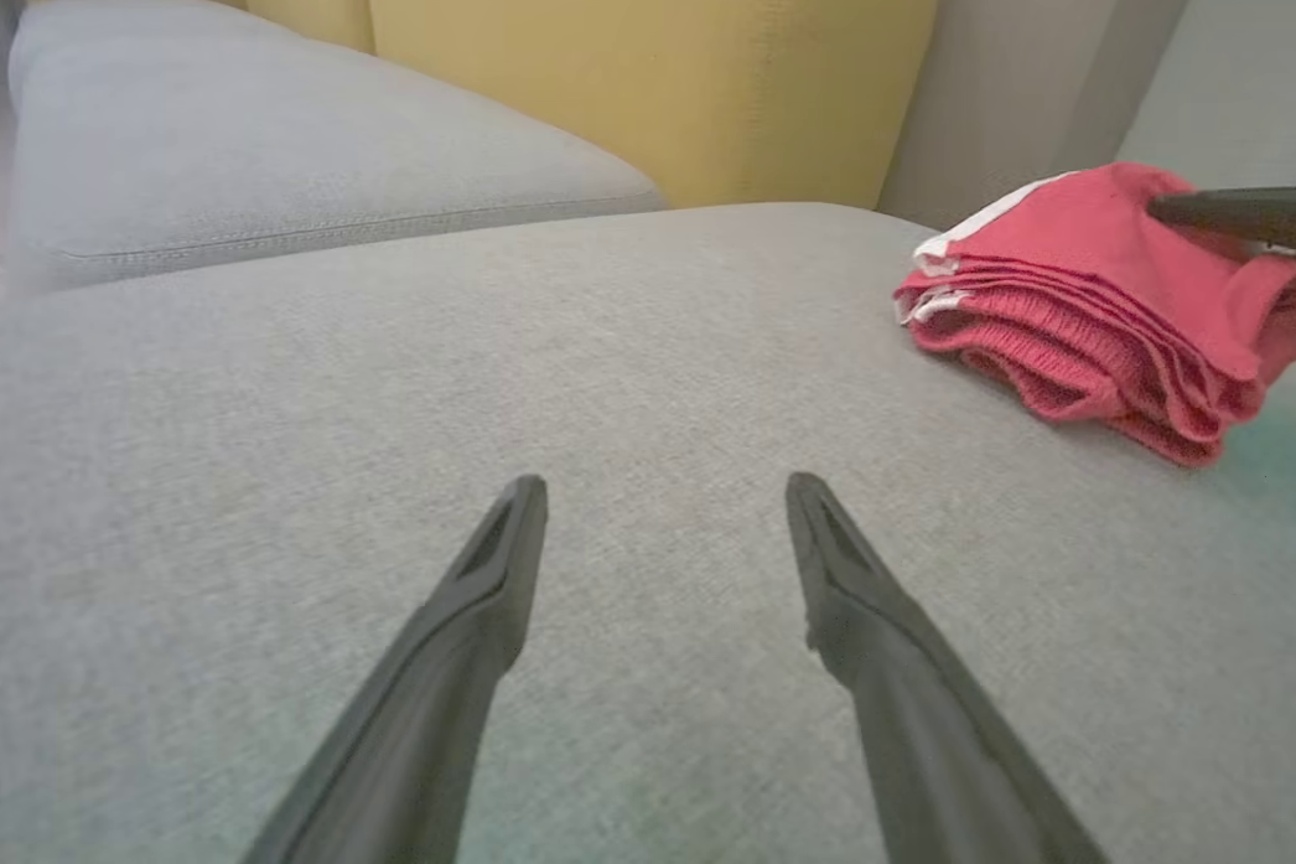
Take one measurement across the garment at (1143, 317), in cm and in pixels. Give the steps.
True span ≈ 13.7 cm
Opposite edges: (971, 217), (1268, 389)
Span in pixels = √((1268 − 971)² + (389 − 217)²) = 343 px
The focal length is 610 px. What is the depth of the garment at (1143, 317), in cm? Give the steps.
Depth = focal length × true span ÷ span in pixels = 610 × 13.7 ÷ 343 = 24.4 cm
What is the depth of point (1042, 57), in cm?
65.7
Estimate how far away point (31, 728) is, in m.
0.104
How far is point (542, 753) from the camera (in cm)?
11.6
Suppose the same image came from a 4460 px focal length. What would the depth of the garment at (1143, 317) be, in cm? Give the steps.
Depth = focal length × true span ÷ span in pixels = 4460 × 13.7 ÷ 343 = 178.1 cm
